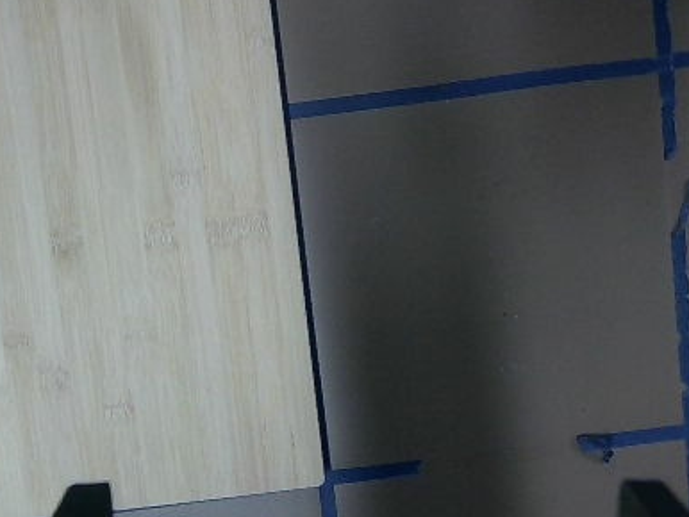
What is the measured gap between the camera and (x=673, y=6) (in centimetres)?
50.7

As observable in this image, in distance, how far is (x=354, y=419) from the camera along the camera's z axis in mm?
541

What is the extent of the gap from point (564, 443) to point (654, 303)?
10.6 centimetres

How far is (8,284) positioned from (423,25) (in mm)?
301

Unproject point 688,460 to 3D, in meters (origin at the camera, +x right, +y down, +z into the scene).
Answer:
(0.222, 0.131, 0.561)

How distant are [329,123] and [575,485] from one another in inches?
11.21

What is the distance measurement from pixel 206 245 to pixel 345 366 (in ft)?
0.389

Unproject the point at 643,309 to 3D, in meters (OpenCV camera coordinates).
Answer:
(0.188, 0.032, 0.539)

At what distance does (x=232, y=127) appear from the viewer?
0.496m

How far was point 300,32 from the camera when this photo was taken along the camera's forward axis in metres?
0.499

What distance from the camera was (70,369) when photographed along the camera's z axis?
0.512 metres

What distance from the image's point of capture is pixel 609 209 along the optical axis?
52.5 cm

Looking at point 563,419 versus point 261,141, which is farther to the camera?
point 563,419

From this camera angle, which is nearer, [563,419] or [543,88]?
[543,88]

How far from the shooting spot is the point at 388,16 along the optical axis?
501mm

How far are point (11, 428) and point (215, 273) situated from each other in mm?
162

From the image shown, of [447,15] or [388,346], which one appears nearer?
[447,15]

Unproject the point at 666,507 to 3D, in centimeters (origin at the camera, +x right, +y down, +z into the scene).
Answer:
(5.1, 4.0, 13.9)

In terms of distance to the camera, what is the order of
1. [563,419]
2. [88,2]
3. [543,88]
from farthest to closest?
[563,419]
[543,88]
[88,2]

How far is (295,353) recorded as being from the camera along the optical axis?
1.713 feet

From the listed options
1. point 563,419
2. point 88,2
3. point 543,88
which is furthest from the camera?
point 563,419

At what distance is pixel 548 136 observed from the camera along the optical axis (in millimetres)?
516

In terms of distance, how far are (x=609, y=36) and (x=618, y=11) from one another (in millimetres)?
16
